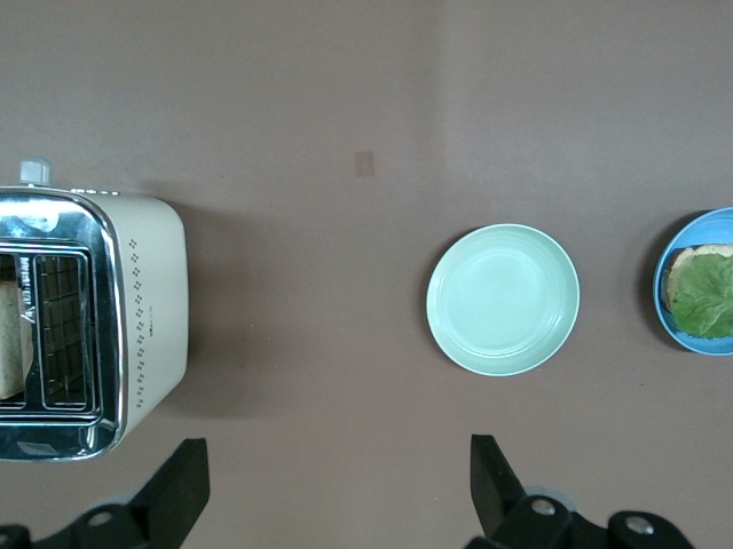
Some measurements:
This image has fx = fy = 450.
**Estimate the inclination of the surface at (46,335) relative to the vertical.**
39°

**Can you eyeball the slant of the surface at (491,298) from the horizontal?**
1°

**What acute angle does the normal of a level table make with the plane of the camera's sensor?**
82°

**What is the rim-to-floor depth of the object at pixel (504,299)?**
0.5 in

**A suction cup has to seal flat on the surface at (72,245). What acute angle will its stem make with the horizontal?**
86°

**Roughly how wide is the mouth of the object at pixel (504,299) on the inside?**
7.2 in

